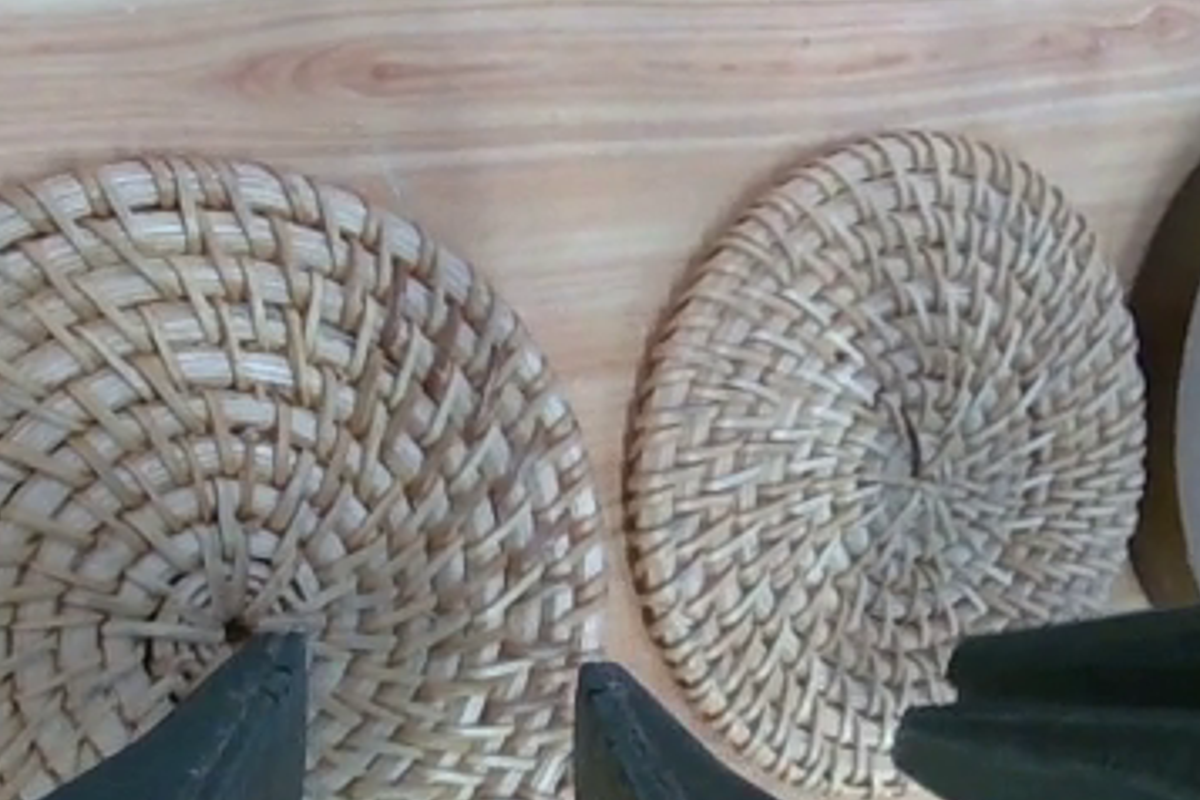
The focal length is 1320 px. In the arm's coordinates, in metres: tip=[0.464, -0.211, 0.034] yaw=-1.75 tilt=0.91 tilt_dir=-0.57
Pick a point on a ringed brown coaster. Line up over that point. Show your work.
Ringed brown coaster: at (885, 435)
Going straight down, the gripper lands at: (388, 658)
Error right in the image ≈ 0.079 m
Error up in the image ≈ 0.029 m
Image right, in the arm's axes = (cos(yaw), sin(yaw)) = (cos(-1.75), sin(-1.75)) = (-0.178, -0.984)
Image up, in the arm's axes = (-sin(yaw), cos(yaw)) = (0.984, -0.178)
Move = error right × image right + error up × image up = 0.079 × (-0.178, -0.984) + 0.029 × (0.984, -0.178) = (0.014, -0.083) m
New position = tip + move = (0.464, -0.211) + (0.014, -0.083) = (0.478, -0.294) m
Length of the move = √(0.014² + (-0.083)²) = 0.084 m
Already lined up (within 0.02 m)? 0.084 ≥ 0.02, so no
